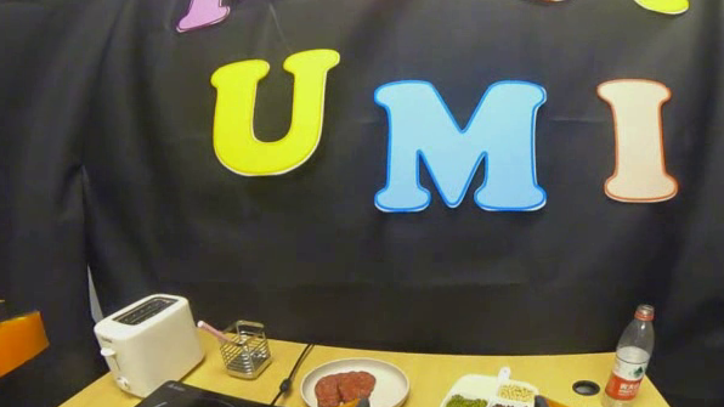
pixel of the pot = Not in frame.
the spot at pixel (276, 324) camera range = 91.2 cm.
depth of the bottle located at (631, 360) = 47.1 cm.
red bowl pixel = No red bowl in this image.
